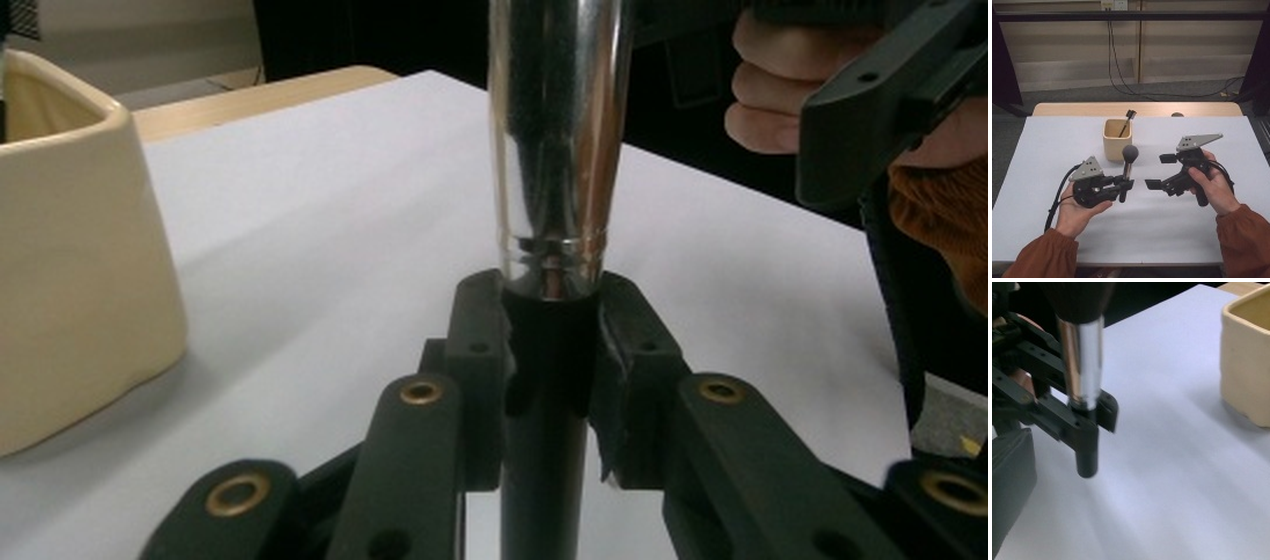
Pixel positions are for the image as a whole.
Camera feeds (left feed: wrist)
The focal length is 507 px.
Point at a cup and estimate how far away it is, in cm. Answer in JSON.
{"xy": [71, 256], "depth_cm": 15.3}
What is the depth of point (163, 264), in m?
0.184
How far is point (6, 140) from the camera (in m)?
0.174
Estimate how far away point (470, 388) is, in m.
0.075
